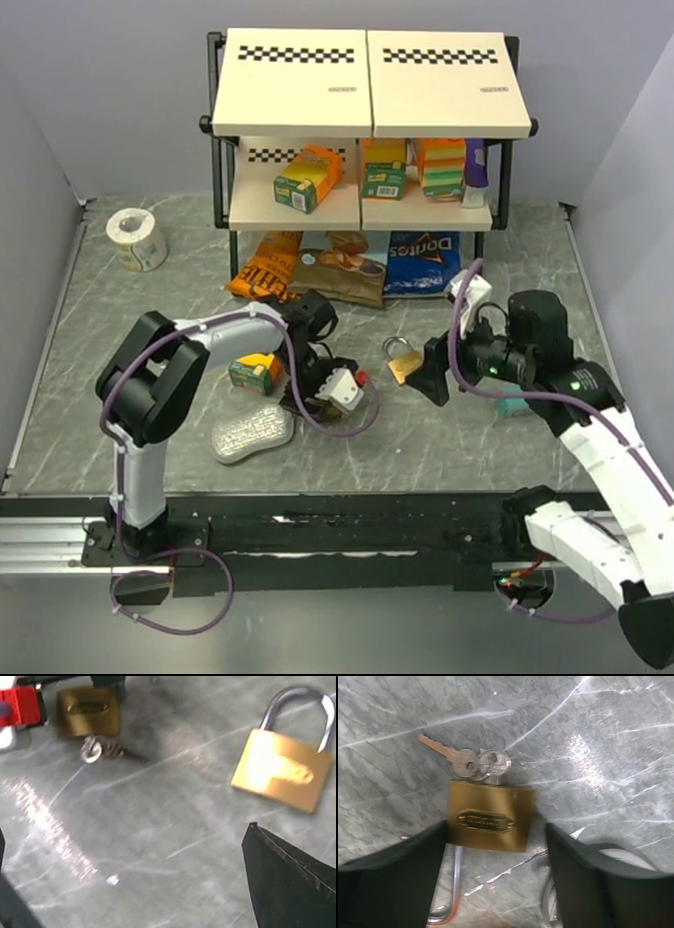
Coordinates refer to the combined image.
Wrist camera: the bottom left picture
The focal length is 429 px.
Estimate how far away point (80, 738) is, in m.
0.390
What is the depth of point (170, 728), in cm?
37.6
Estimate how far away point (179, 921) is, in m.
0.347
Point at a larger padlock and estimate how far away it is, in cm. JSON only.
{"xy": [283, 769], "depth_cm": 33.7}
